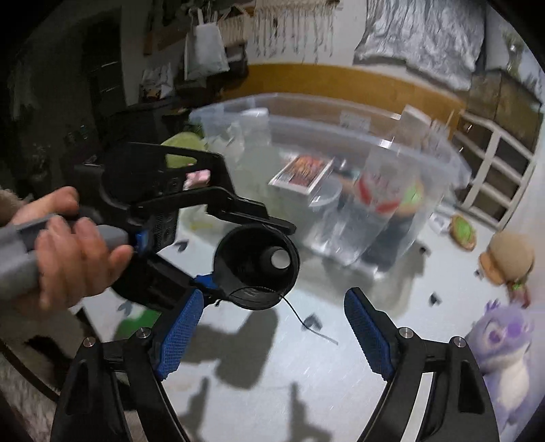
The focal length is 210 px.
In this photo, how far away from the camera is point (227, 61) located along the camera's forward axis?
1015 millimetres

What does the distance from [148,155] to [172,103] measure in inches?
66.05

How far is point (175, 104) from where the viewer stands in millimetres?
1276

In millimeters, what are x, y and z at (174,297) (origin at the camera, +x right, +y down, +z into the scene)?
(-69, 44, 128)

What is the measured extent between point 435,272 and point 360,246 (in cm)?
18.5

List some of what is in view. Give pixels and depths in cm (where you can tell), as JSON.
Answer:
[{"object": "spool", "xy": [255, 269]}, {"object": "tan round plush", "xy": [508, 258]}, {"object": "purple plush toy", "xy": [501, 347]}, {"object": "flat printed box", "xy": [303, 173]}, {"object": "container", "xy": [341, 136], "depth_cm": 17.4}]

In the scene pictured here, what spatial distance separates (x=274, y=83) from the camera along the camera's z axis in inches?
40.49

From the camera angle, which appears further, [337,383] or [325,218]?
[325,218]

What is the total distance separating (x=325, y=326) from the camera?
24.8 centimetres

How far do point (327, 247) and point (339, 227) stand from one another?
0.05m

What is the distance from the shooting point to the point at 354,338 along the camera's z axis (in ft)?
0.76

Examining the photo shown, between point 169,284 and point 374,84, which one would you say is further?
point 374,84

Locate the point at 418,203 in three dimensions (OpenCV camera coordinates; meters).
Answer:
(0.150, -0.032, 0.181)

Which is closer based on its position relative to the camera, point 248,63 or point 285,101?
point 285,101

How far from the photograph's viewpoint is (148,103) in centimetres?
121.4

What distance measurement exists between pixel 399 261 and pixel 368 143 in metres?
0.25

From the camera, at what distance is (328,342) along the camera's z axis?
0.23 metres

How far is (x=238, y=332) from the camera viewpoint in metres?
0.24
